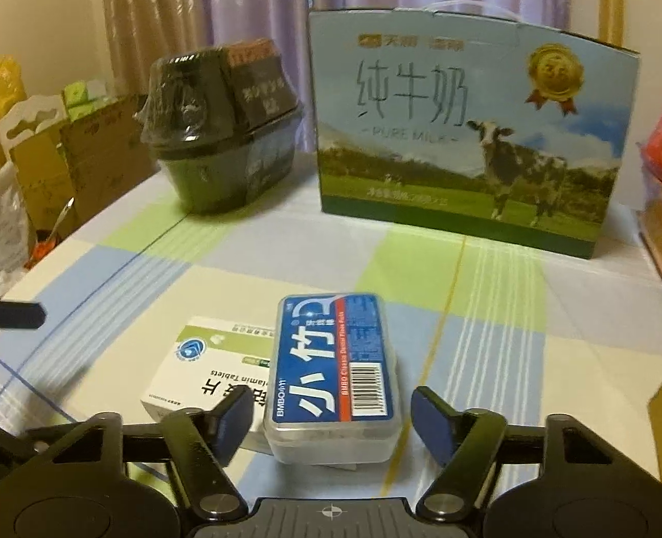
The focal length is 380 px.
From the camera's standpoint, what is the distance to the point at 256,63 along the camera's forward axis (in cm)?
35.3

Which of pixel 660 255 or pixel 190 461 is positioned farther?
pixel 660 255

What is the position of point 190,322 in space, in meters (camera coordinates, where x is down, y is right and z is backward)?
(0.033, -0.089, -0.230)

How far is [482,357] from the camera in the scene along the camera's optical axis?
0.748 feet

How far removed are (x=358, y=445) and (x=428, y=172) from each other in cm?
25.1

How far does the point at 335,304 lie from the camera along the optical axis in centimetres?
19.0

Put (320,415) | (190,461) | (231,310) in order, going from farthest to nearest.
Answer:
(231,310) → (320,415) → (190,461)

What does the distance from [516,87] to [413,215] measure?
0.153 m

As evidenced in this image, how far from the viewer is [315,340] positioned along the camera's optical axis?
6.73 inches

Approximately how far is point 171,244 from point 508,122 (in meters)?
0.326

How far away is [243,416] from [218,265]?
227 millimetres

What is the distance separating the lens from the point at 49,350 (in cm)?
24.5

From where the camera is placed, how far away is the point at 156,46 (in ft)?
4.330

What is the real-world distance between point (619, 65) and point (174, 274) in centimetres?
41.2

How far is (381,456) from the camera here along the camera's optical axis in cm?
14.5

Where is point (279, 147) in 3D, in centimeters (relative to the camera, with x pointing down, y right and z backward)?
(-13.8, -5.8, -41.8)

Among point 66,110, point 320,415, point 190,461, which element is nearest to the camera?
point 190,461

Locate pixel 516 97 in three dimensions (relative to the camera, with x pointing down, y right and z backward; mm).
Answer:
(-138, 144, -256)

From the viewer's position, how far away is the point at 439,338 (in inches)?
9.59

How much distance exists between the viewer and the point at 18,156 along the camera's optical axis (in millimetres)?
819

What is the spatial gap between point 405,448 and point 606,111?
0.290 m

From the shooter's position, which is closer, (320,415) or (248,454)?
(320,415)

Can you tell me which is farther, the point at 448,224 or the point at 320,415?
the point at 448,224
